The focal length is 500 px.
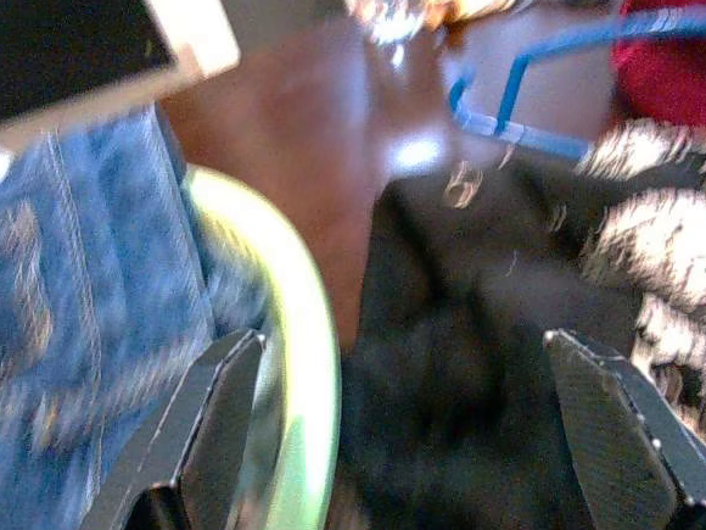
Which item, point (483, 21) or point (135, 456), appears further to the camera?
point (483, 21)

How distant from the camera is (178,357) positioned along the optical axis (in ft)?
0.509

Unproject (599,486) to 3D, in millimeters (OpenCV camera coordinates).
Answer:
(41, 37, 81)

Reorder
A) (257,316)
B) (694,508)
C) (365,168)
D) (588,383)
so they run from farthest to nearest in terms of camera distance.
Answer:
(365,168), (257,316), (588,383), (694,508)

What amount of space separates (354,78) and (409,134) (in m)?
0.119

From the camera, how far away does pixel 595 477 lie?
83mm

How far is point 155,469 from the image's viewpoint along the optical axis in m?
0.067

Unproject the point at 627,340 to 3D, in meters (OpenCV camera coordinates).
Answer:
(0.066, 0.018, 0.117)

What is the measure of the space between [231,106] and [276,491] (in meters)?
0.428

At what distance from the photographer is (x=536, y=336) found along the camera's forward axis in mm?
111

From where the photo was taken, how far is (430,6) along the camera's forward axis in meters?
0.516

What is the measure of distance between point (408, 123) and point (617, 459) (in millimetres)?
340

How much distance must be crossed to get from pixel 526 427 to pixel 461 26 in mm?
476

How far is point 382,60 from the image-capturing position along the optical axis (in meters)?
0.473

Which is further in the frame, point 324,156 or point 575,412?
point 324,156

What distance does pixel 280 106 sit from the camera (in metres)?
0.452

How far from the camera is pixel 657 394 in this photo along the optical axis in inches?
3.03

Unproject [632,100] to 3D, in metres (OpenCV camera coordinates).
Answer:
(0.193, -0.114, 0.336)

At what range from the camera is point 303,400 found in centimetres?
12.4

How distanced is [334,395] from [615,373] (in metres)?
0.067

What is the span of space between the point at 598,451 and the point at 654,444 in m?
0.015

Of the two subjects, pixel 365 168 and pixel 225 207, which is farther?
pixel 365 168

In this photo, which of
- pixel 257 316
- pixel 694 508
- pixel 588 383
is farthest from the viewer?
pixel 257 316
